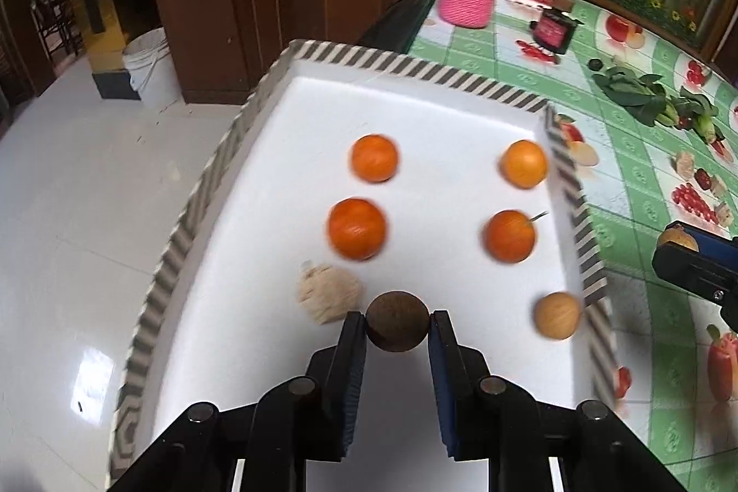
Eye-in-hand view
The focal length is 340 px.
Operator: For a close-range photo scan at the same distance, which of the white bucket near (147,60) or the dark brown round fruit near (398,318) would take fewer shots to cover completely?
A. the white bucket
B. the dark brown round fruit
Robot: B
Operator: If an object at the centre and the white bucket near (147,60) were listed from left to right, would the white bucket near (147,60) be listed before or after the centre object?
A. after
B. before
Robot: B
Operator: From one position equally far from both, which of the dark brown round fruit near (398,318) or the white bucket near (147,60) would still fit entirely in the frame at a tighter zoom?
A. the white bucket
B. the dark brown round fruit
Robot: B
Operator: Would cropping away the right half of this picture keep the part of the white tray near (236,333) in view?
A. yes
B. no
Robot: A
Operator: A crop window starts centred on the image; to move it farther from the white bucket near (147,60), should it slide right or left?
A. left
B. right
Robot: B
